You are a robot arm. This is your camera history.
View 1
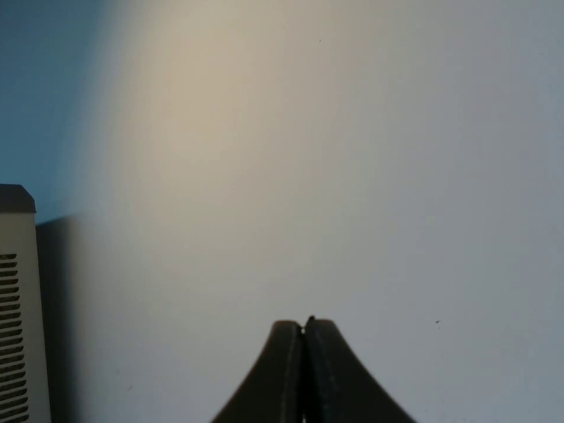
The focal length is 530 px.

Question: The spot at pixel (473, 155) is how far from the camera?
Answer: 639 mm.

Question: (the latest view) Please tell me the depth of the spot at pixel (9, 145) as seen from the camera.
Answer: 1298 mm.

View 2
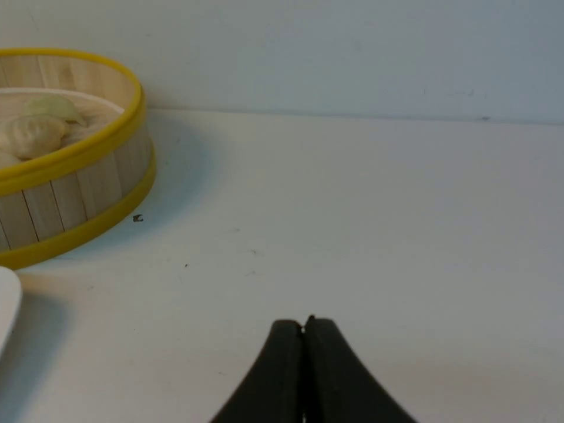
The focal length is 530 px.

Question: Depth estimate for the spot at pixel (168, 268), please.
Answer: 381 mm.

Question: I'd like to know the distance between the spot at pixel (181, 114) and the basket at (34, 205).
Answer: 250 mm.

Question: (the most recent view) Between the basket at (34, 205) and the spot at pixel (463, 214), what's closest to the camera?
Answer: The basket at (34, 205).

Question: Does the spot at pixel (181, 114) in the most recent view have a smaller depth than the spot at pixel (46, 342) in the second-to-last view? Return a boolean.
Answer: True

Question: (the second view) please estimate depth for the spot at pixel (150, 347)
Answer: 322 mm.

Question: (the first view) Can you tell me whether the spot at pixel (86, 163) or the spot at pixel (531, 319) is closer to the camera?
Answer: The spot at pixel (531, 319).

